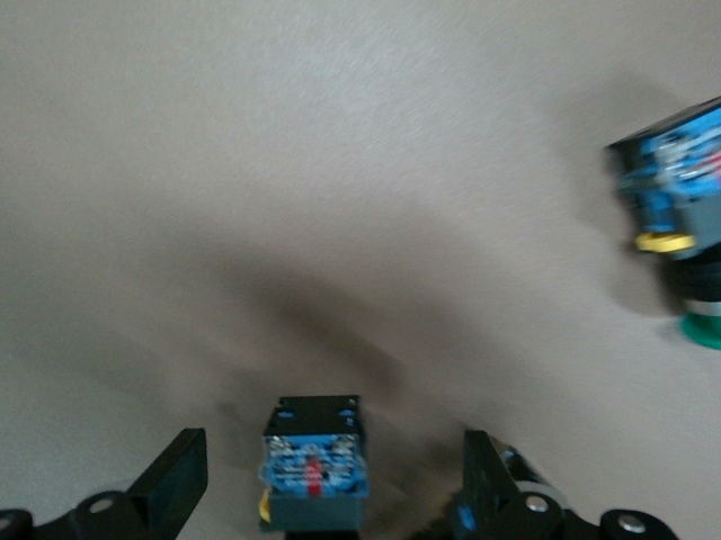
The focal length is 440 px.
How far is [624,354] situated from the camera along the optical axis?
176 mm

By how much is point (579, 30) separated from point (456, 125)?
0.052 metres

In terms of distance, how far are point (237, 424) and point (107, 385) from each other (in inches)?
2.19

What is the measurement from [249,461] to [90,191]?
0.126m

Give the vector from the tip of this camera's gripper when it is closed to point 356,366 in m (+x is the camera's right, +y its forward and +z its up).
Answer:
(0.007, 0.013, 0.025)

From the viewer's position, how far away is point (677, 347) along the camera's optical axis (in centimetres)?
17.5

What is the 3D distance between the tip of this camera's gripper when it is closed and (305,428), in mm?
12

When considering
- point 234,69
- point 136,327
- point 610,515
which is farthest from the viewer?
point 136,327

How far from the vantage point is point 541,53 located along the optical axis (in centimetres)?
15.1

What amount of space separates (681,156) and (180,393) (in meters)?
0.199

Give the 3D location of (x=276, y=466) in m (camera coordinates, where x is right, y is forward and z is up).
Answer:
(-0.033, 0.162, -0.071)

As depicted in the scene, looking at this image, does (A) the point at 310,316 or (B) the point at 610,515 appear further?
(A) the point at 310,316

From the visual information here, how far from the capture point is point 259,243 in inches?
6.55

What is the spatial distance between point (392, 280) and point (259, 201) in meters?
0.058

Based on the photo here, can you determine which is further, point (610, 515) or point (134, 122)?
point (134, 122)

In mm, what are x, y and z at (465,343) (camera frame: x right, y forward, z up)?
(41, 175, -28)

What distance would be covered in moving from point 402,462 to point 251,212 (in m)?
0.122

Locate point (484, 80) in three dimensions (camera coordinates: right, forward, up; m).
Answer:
(0.042, 0.153, 0.068)

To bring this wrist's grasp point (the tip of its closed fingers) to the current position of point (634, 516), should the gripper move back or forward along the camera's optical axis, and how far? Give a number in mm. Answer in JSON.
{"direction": "back", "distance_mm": 69}

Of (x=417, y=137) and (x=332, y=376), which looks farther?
(x=332, y=376)

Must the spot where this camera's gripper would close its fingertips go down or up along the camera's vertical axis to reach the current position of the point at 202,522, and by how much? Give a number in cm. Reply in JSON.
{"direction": "down", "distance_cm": 4.9}

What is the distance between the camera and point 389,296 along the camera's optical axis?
0.171 metres

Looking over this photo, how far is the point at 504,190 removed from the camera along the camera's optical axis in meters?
0.161

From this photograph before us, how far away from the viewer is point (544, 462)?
7.33 inches

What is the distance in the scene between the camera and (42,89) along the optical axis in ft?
0.507

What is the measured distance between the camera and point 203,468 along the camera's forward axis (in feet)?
0.487

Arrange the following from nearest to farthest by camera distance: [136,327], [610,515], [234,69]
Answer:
[610,515] → [234,69] → [136,327]
